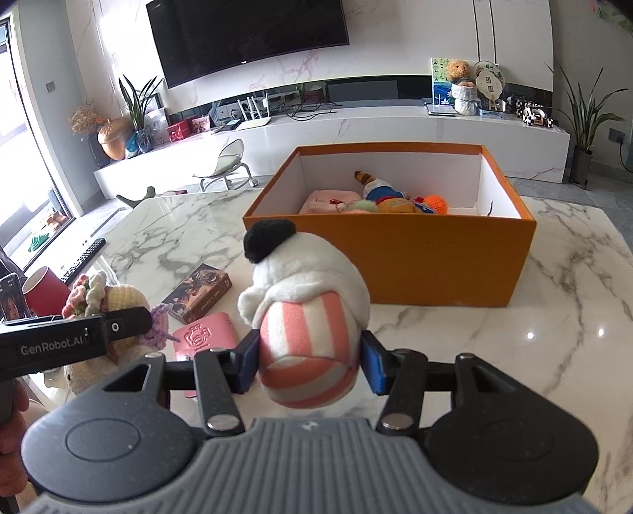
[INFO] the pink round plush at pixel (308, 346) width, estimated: 4.1 centimeters.
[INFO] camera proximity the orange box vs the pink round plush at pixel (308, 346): The pink round plush.
